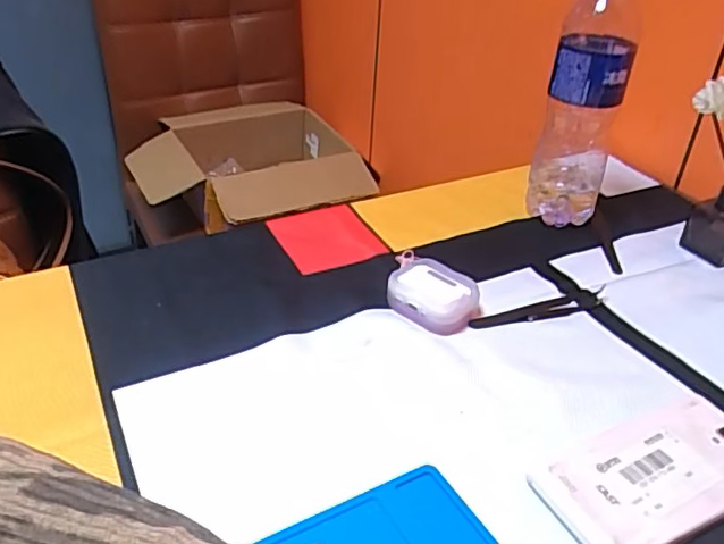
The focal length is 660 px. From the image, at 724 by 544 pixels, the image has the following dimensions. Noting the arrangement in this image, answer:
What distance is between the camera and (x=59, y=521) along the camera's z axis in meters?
0.292

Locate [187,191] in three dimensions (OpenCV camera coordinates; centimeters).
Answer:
(-29.0, -13.4, 109.2)

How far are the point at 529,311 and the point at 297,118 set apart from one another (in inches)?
36.92

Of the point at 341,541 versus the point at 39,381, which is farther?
the point at 39,381

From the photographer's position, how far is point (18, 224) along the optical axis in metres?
0.912

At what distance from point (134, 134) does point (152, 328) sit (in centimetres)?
85.4

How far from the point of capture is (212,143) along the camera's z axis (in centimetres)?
134.4

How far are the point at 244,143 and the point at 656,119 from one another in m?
0.861

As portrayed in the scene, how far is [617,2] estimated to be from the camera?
54.2 cm

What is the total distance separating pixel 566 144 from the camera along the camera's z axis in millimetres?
611

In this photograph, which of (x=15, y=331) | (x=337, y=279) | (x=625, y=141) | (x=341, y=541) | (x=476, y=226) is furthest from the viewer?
(x=625, y=141)

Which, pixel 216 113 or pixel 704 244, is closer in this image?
pixel 704 244

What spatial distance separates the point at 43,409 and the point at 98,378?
0.037 meters

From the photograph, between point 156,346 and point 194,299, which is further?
point 194,299

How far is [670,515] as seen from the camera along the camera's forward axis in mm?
362

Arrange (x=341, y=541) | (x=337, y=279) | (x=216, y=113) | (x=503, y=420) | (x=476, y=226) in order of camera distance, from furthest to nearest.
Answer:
(x=216, y=113) → (x=476, y=226) → (x=337, y=279) → (x=503, y=420) → (x=341, y=541)

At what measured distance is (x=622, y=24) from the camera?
55.4 centimetres

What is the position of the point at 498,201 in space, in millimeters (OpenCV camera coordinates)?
(137, -71, 673)

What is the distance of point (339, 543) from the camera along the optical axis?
0.350m

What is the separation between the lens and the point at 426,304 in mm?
492

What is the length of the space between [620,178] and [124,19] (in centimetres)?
98.5

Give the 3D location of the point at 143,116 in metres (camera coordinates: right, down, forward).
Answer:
(-0.417, -0.296, 1.249)

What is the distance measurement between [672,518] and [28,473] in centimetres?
32.9
